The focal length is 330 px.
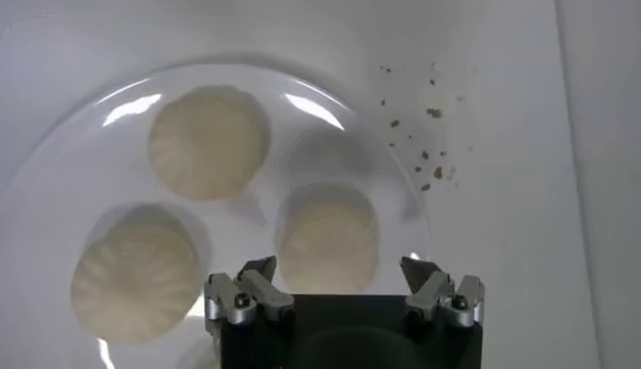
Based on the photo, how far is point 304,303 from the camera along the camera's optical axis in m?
0.162

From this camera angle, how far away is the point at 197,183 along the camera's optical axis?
0.253 m

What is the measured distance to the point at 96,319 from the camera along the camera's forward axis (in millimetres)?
206

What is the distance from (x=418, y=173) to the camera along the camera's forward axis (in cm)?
29.7

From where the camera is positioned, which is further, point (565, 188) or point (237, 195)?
point (565, 188)

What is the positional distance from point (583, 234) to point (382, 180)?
0.220 m

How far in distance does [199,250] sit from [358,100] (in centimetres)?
18.2

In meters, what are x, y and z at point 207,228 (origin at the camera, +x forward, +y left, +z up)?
(0.256, 0.091, -0.033)

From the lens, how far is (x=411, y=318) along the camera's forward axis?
151 millimetres

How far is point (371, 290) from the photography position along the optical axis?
27.7cm

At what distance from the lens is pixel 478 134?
1.019 ft

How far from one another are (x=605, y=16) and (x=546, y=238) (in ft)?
0.691

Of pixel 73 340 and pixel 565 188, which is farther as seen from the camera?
pixel 565 188

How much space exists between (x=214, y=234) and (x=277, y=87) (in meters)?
0.125

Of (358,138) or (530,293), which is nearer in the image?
(358,138)

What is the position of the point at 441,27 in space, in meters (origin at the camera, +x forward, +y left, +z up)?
(0.312, -0.112, 0.151)

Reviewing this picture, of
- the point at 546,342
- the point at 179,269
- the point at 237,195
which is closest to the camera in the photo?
the point at 179,269

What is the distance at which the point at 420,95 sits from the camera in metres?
0.303

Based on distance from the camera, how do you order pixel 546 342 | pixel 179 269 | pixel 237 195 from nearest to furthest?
pixel 179 269
pixel 237 195
pixel 546 342

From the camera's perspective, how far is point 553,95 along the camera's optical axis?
328 mm

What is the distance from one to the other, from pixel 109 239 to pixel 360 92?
0.226 meters

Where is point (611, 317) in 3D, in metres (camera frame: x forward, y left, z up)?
(0.306, -0.270, -0.123)

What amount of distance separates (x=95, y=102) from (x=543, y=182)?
1.286ft
